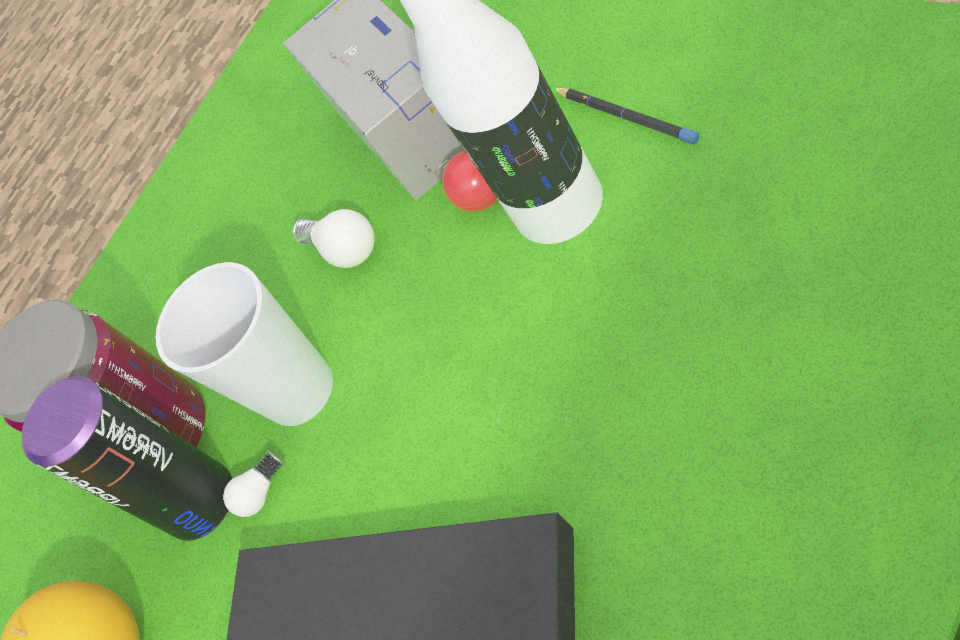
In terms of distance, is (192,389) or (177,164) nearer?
(192,389)

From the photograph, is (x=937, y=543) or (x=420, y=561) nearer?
(x=937, y=543)

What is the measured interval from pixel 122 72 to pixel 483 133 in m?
1.76

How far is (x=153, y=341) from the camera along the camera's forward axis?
0.79m

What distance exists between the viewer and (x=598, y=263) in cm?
67.3

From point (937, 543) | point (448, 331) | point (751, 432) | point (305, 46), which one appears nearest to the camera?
point (937, 543)

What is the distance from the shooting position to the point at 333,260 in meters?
0.73

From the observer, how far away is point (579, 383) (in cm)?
63.8

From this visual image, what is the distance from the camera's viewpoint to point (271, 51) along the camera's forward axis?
90.1 centimetres

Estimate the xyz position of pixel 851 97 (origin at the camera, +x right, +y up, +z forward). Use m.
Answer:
(0.220, 0.132, 0.658)

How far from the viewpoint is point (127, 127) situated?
6.825 feet

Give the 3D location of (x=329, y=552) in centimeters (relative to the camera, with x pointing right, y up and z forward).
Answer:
(-8.4, -12.9, 61.7)

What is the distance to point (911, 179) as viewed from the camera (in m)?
0.62

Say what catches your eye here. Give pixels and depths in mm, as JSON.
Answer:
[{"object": "cup", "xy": [260, 360], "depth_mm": 636}, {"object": "pencil", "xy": [631, 115], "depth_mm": 709}]

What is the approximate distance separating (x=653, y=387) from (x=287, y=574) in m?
0.23

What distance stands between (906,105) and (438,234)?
297mm

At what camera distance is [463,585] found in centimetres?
57.5

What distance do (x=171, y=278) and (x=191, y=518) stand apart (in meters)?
0.22
